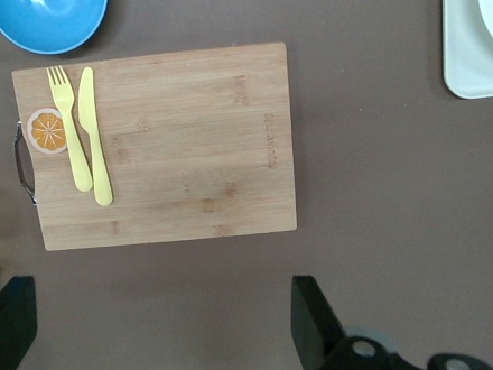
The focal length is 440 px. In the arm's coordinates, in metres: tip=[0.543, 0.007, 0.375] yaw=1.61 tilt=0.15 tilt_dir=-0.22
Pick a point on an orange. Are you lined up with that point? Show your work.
Orange: pixel (45, 127)
Spot straight below the gripper: (194, 101)
Gap right in the picture ~ -0.183 m
Gap up in the picture ~ -0.028 m
Picture right, in the arm's axes = (cos(yaw), sin(yaw)) = (cos(1.61), sin(1.61)) = (-0.039, 0.999)
Picture up, in the arm's axes = (-sin(yaw), cos(yaw)) = (-0.999, -0.039)
Move = gap right * picture right + gap up * picture up = -0.183 * (-0.039, 0.999) + (-0.028) * (-0.999, -0.039) = (0.035, -0.182) m
Target = tip + move = (0.543, 0.007) + (0.035, -0.182) = (0.578, -0.175) m
Length of the move = sqrt(0.035**2 + (-0.182)**2) = 0.185 m
Lined up (within 0.02 m)? 0.185 >= 0.02, so no
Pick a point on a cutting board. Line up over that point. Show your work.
Cutting board: pixel (194, 122)
Spot straight below the gripper: (194, 101)
Gap right in the picture ~ -0.001 m
Gap up in the picture ~ -0.026 m
Picture right, in the arm's axes = (cos(yaw), sin(yaw)) = (cos(1.61), sin(1.61)) = (-0.039, 0.999)
Picture up, in the arm's axes = (-sin(yaw), cos(yaw)) = (-0.999, -0.039)
Move = gap right * picture right + gap up * picture up = -0.001 * (-0.039, 0.999) + (-0.026) * (-0.999, -0.039) = (0.026, 0.000) m
Target = tip + move = (0.543, 0.007) + (0.026, 0.000) = (0.569, 0.007) m
Length of the move = sqrt(0.026**2 + 0.000**2) = 0.026 m
Lined up before moving (within 0.02 m)? 0.026 >= 0.02, so no
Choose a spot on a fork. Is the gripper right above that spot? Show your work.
Fork: pixel (59, 83)
Spot straight below the gripper: (194, 101)
Gap right in the picture ~ -0.161 m
Gap up in the picture ~ 0.025 m
Picture right, in the arm's axes = (cos(yaw), sin(yaw)) = (cos(1.61), sin(1.61)) = (-0.039, 0.999)
Picture up, in the arm's axes = (-sin(yaw), cos(yaw)) = (-0.999, -0.039)
Move = gap right * picture right + gap up * picture up = -0.161 * (-0.039, 0.999) + 0.025 * (-0.999, -0.039) = (-0.019, -0.162) m
Target = tip + move = (0.543, 0.007) + (-0.019, -0.162) = (0.524, -0.155) m
Length of the move = sqrt((-0.019)**2 + (-0.162)**2) = 0.163 m
Lined up (within 0.02 m)? 0.163 >= 0.02, so no
